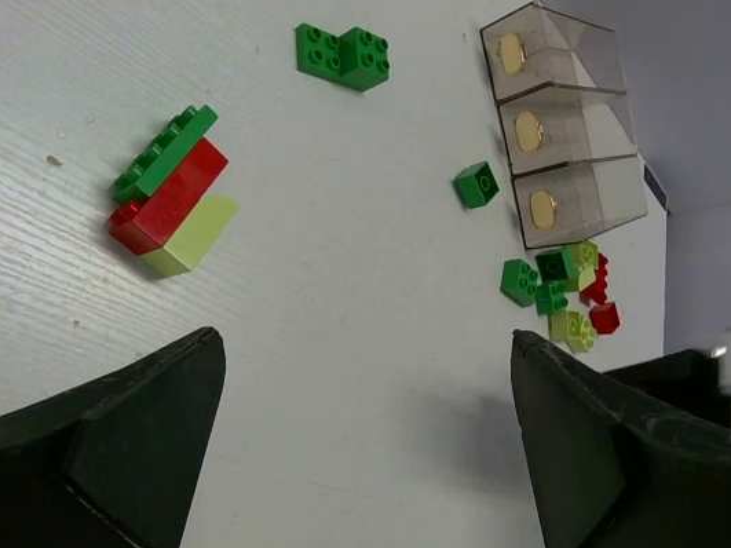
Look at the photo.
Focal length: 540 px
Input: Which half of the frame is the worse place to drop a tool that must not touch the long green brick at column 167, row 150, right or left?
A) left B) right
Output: A)
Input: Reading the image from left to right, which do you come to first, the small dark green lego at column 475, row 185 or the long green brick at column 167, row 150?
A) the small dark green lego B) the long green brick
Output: B)
